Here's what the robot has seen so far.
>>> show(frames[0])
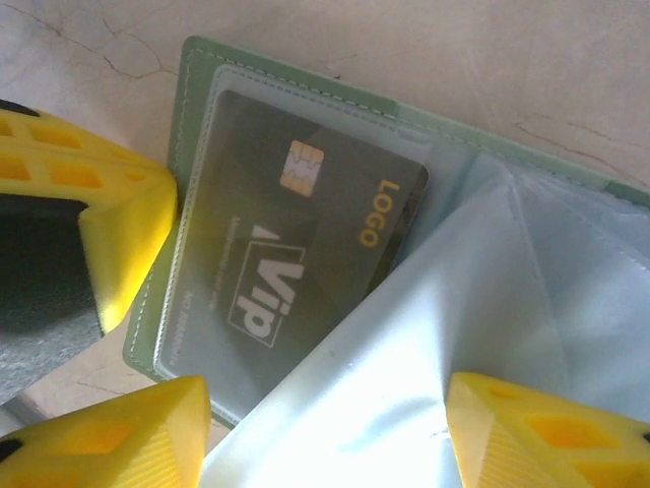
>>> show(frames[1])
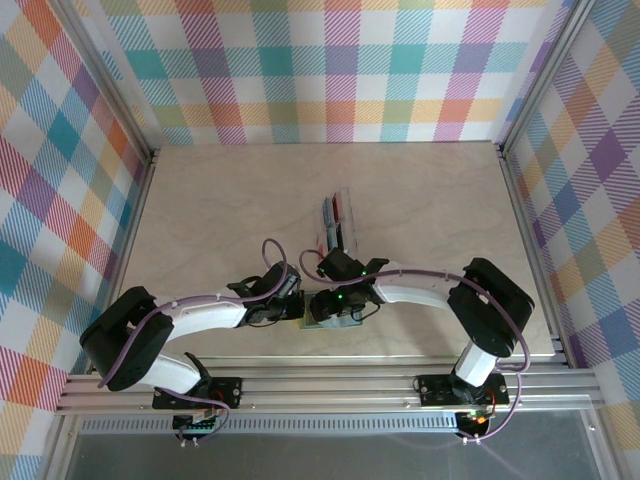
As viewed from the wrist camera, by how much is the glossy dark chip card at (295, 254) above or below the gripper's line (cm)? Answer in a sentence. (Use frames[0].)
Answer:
Measured in the wrist cam image, the glossy dark chip card at (295, 254)'s vertical distance from the end effector's aim line is 2.7 centimeters up.
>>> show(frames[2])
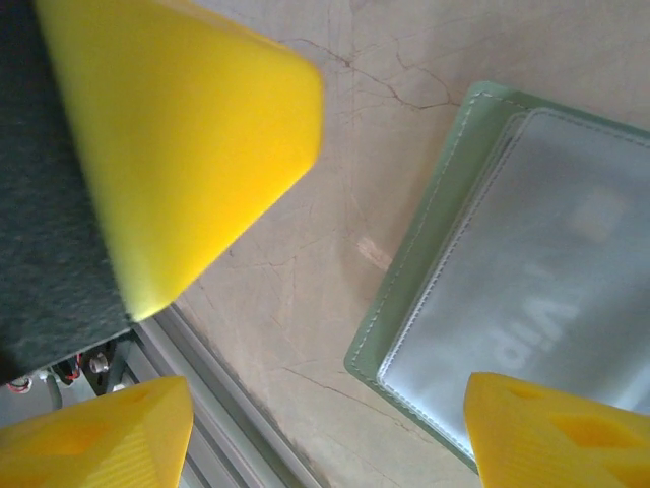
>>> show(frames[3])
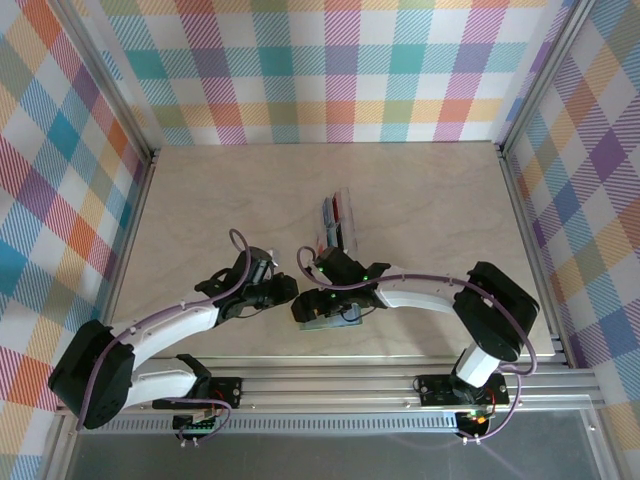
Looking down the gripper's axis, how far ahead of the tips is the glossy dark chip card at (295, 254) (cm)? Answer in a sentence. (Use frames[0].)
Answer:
The axial distance from the jaws to the glossy dark chip card at (295, 254) is 1.9 centimeters.
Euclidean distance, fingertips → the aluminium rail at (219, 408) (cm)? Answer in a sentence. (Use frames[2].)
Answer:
The straight-line distance between the gripper tips and the aluminium rail at (219, 408) is 13.9 centimeters.
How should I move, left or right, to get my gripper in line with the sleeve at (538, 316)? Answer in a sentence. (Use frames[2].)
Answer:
For alignment with the sleeve at (538, 316), the direction of travel is right.
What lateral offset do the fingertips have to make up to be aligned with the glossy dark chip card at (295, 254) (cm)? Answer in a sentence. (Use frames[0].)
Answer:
The arm's lateral step to align the jaws with the glossy dark chip card at (295, 254) is 0.8 centimeters left.
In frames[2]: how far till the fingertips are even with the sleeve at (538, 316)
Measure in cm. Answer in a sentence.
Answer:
Counting only the direction the gripper points, the sleeve at (538, 316) is ahead of the jaw tips by 1.8 centimeters.
